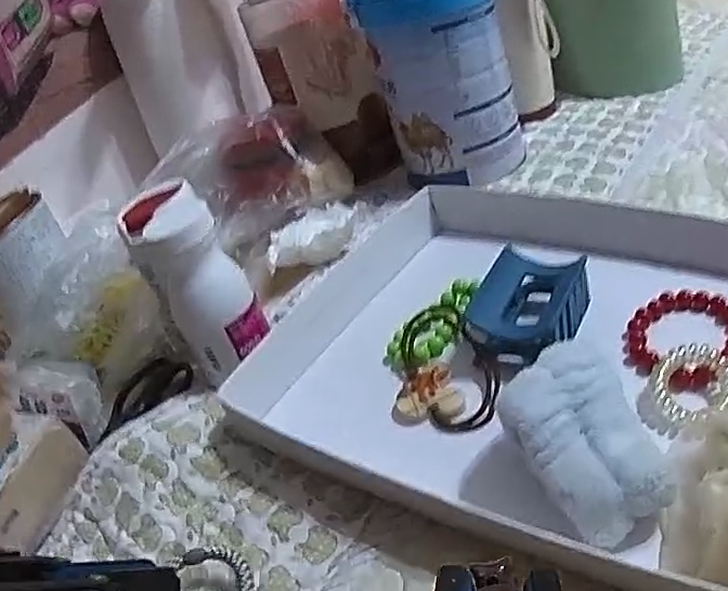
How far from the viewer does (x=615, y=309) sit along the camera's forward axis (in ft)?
1.11

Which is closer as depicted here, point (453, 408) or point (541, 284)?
point (453, 408)

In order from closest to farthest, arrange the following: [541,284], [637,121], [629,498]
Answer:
[629,498], [541,284], [637,121]

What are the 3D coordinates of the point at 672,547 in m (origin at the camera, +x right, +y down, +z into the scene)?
(0.115, 0.093, 0.219)

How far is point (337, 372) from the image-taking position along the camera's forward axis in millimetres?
374

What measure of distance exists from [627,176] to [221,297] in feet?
0.96

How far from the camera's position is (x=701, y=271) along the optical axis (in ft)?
1.13

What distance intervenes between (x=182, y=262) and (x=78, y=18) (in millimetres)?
297

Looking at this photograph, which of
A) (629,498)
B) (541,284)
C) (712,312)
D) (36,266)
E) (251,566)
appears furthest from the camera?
(36,266)

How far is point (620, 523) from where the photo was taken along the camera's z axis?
0.22m

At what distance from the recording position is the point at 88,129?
1.725 ft

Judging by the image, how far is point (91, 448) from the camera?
40.2cm

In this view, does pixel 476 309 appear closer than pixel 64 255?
Yes

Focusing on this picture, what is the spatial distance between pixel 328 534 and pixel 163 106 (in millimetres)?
388

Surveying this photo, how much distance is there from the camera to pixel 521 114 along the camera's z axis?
571mm

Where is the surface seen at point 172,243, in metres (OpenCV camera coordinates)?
(-0.102, -0.030, 0.349)

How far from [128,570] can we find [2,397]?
0.17 meters

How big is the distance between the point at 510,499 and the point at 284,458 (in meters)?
0.13

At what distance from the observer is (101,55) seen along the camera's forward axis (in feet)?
1.71

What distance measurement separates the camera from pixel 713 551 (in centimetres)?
18.4

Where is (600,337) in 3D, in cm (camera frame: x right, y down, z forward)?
(12.0, 2.0, 32.6)

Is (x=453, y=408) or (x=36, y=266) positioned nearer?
(x=453, y=408)

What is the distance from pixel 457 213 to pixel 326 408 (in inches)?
6.68
